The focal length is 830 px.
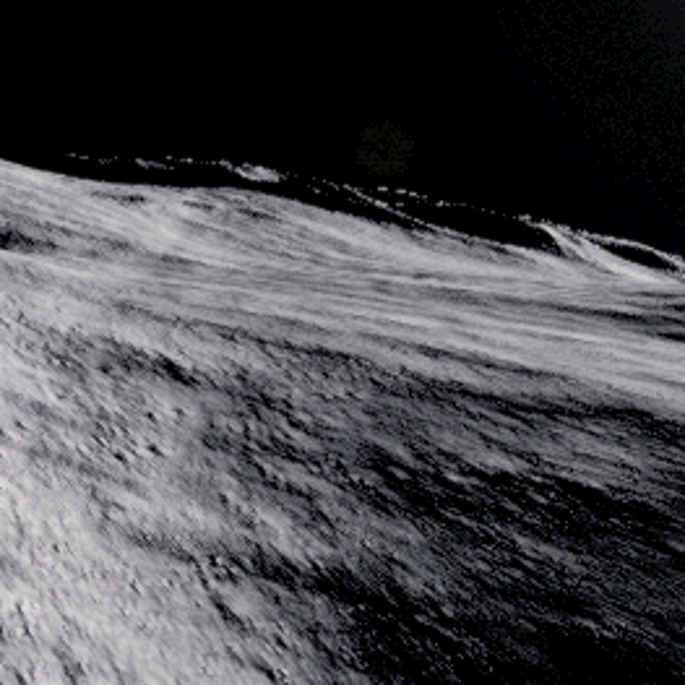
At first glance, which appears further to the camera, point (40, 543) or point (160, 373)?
point (160, 373)

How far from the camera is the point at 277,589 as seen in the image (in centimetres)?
4253

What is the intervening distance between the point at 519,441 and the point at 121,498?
35519 millimetres

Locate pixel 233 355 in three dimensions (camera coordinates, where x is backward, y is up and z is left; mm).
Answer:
(-78178, -1077, 10655)

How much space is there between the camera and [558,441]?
71137 mm

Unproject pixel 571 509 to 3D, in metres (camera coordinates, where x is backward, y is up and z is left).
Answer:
(-58.57, -10.51, -14.36)

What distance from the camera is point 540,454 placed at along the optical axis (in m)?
67.6

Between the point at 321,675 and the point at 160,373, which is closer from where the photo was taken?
the point at 321,675

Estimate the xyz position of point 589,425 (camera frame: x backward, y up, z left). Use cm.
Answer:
(-7623, -670, -2044)

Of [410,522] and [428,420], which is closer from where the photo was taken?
[410,522]

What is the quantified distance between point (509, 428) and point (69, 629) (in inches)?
1815

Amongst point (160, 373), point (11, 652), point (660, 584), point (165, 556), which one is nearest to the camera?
point (11, 652)

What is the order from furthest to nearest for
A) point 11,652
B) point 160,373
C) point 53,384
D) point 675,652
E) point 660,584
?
point 160,373 → point 53,384 → point 660,584 → point 675,652 → point 11,652

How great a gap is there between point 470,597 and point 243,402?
84.8 ft

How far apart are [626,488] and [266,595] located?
31.5 meters

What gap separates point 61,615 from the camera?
3403 cm

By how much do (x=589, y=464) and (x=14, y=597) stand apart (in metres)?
45.7

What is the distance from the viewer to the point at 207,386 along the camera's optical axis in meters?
67.7

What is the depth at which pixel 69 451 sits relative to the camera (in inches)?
1900

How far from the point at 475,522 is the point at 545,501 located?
7.06m

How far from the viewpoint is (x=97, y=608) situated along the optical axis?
3556 cm

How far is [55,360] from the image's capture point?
62.9 metres

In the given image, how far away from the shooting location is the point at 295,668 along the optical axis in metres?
37.6
